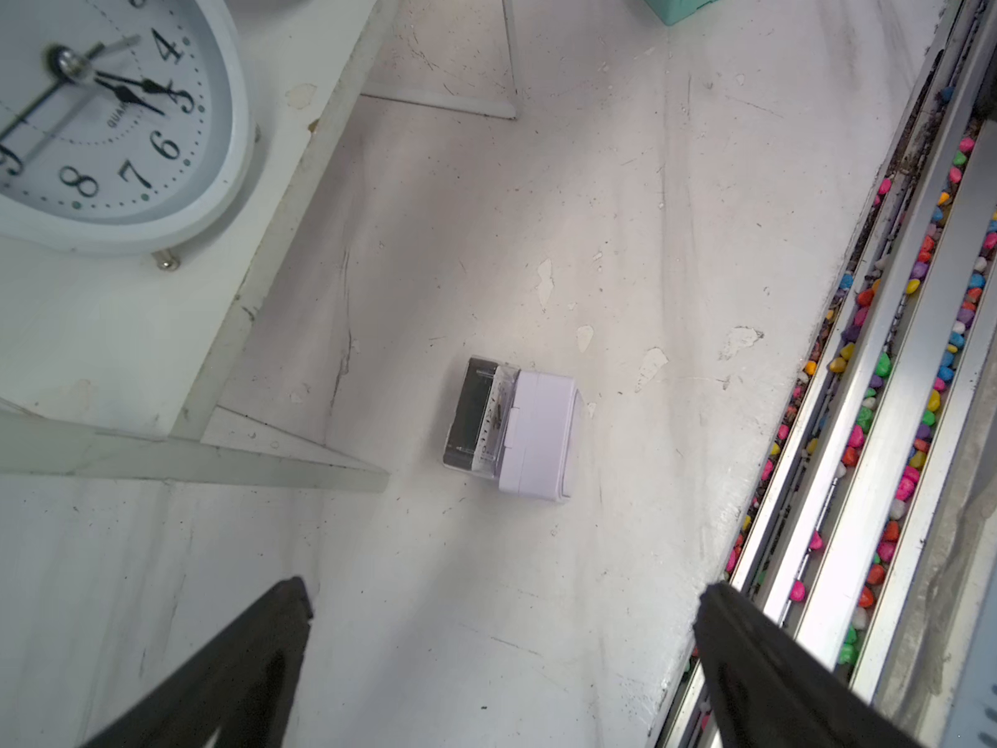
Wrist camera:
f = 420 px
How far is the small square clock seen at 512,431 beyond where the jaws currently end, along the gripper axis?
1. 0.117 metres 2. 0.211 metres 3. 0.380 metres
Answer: 1
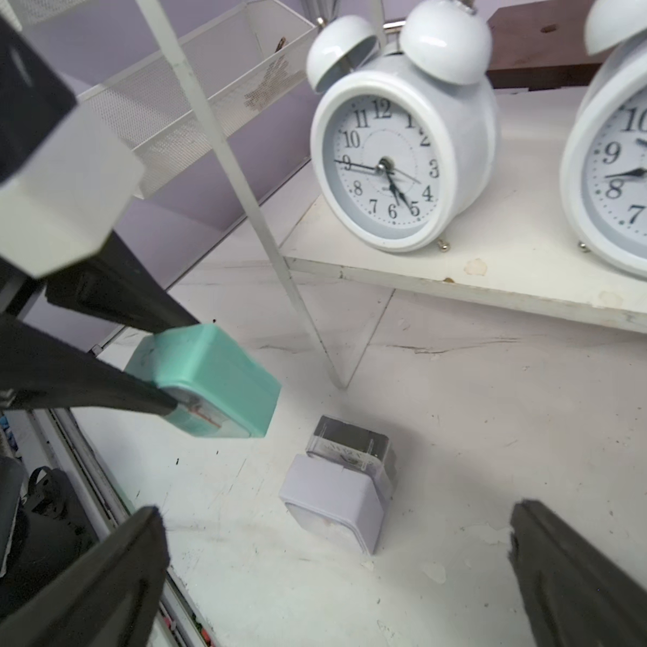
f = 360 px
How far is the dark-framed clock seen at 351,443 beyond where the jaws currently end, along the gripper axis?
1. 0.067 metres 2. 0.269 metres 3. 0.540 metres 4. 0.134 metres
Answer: 4
